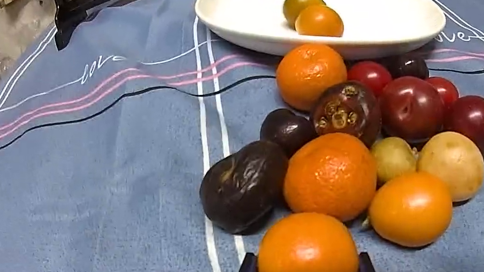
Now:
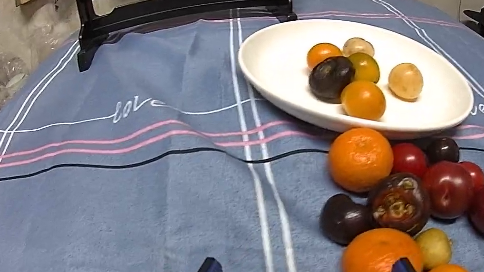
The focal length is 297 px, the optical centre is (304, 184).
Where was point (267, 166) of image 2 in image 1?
[218, 97]
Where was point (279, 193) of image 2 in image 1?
[225, 119]
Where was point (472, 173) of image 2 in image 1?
[441, 89]
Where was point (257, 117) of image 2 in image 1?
[212, 55]
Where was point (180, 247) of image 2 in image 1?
[125, 179]
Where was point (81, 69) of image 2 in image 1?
[59, 48]
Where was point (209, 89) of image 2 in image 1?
[171, 41]
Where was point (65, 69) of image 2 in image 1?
[44, 51]
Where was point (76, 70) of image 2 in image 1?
[54, 50]
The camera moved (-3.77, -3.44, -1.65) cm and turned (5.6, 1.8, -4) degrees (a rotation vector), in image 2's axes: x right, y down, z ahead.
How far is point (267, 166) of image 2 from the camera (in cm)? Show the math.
Same point in image 1: (218, 97)
Lens distortion: too large to triangulate
Depth by eye ≈ 22.5 cm
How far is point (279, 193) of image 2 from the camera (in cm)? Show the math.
Same point in image 1: (225, 119)
Lens distortion: small
Corrected for the turn = (225, 119) rotated by (-5.6, -1.8, 4) degrees = (220, 143)
Parallax in x = 220 - 279 = -59 px
Pixels from centre = 220 - 304 = -84 px
Depth = (focal length · move right - pixels from centre · move ahead) / parallax = (297 · (-3.77) - (-84) · (-1.65)) / (-59) = (-1119.69 - 138.6) / (-59) = -1258.29 / (-59) = 21.3 cm
